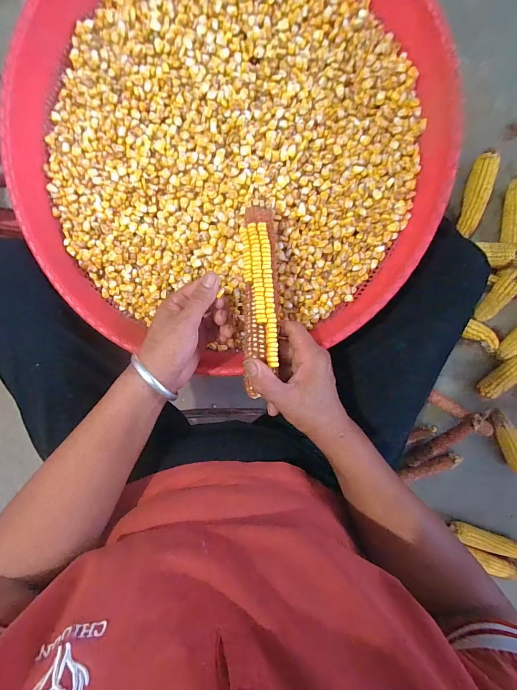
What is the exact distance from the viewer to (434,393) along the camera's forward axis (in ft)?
2.812

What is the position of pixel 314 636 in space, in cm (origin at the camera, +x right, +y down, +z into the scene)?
(3.2, 17.0, 18.4)

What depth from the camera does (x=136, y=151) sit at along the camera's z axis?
15.43 inches

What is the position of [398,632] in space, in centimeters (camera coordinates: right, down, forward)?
(8.5, 17.6, 19.5)

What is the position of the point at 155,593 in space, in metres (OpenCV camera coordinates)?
(-0.065, 0.157, 0.193)

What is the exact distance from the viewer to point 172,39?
379 mm

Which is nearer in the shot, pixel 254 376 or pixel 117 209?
pixel 254 376

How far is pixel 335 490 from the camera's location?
0.379 meters

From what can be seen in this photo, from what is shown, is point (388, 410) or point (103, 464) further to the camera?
point (388, 410)

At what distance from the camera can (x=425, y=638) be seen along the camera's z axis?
201mm

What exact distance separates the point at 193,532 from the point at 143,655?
0.104 metres

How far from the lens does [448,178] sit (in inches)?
13.93

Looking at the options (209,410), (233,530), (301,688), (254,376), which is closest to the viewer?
(301,688)

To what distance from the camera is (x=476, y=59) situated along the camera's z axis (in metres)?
0.771

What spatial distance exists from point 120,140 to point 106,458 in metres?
0.357

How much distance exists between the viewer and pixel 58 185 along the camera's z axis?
15.28 inches

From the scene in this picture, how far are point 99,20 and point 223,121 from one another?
17.2 centimetres

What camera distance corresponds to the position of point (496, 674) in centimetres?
21.0

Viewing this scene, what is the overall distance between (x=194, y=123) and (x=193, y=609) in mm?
458

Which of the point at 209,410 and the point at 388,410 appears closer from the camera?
the point at 388,410

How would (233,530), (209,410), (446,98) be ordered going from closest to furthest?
(233,530), (446,98), (209,410)

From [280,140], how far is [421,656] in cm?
46.2

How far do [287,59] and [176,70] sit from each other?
0.406ft
